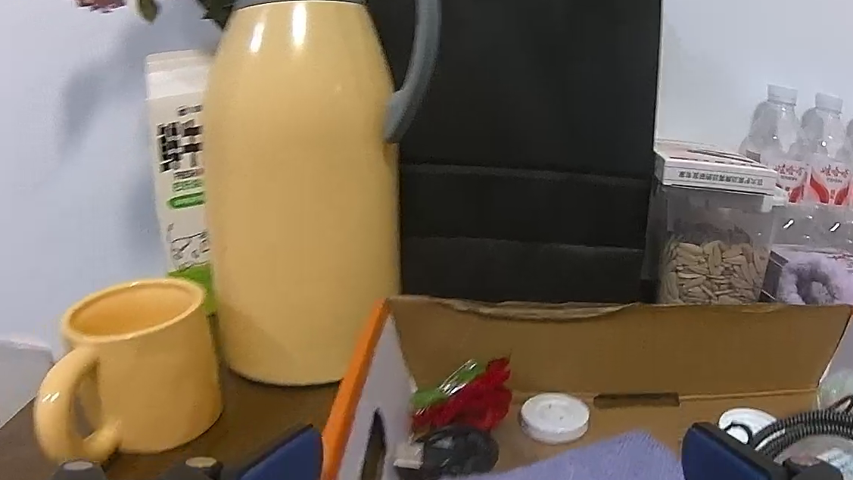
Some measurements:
Which arrow key, left or right, moves a cursor on this image from the white cap seen at 555,419 toward the yellow mug? Format: JSON

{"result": "left"}

If a person described the yellow mug as being to the left of the white cap seen at 555,419 here, did they get it right? Format: JSON

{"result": "yes"}

Answer false or true: the white cap seen at 555,419 would be the shorter one if set beside the yellow mug. Format: JSON

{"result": "true"}

If the ratio of the length of the yellow mug to the length of the white cap seen at 555,419 were reported as less than 1, would that be an error? Format: JSON

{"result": "yes"}

